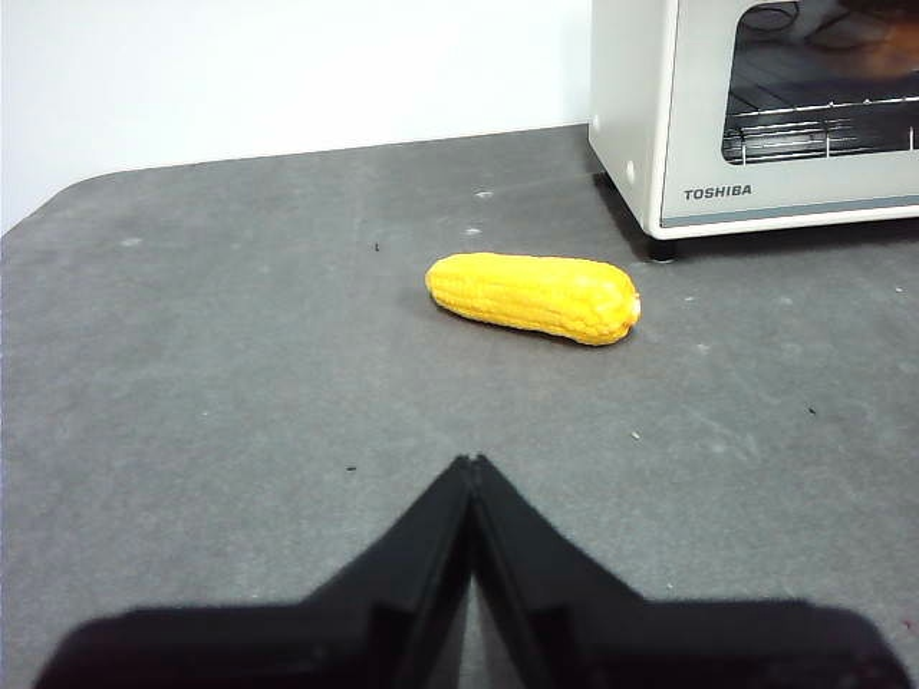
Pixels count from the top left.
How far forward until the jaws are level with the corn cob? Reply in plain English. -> Around 23.9 cm to go.
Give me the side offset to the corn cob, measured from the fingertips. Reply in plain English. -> Looks like 3.4 cm to the right.
